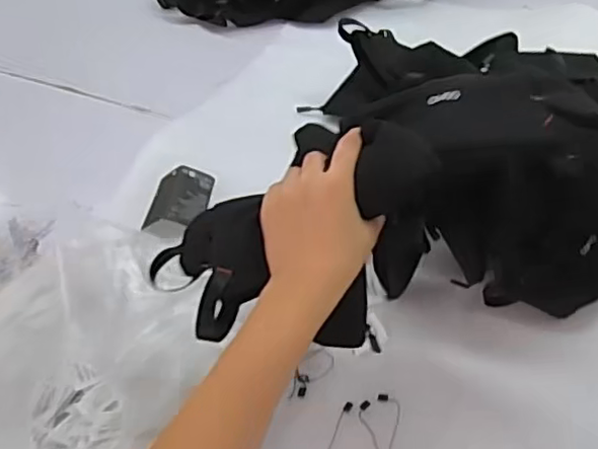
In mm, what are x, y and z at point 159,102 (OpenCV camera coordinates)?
(-219, -205, 1085)

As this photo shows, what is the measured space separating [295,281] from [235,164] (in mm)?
508

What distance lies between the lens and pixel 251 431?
1.332ft

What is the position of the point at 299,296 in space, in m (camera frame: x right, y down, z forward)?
(0.004, 0.049, 0.447)

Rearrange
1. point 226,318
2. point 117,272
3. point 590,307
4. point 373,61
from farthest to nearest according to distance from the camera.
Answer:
point 373,61 → point 117,272 → point 590,307 → point 226,318

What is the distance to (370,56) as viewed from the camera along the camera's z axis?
0.920 metres

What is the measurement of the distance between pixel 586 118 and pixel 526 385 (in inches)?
10.69

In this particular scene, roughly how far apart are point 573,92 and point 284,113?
1.643 feet

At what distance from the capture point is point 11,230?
37.71 inches

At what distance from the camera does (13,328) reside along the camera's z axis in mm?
753

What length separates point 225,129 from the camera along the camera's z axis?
39.39 inches

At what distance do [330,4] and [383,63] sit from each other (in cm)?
37.0

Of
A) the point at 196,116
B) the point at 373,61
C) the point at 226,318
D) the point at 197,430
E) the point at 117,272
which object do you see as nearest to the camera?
the point at 197,430

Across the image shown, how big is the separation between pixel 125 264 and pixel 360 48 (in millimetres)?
450

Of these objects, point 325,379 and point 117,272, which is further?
point 117,272

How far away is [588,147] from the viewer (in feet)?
1.844

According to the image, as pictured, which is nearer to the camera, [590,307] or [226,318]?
[226,318]

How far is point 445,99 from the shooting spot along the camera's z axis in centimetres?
50.8

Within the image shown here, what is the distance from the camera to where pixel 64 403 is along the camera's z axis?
69.8cm

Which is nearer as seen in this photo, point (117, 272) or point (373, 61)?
point (117, 272)

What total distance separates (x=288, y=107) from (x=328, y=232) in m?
0.582

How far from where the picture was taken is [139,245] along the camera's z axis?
814mm

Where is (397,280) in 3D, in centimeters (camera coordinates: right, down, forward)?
(11.6, 6.2, 70.7)
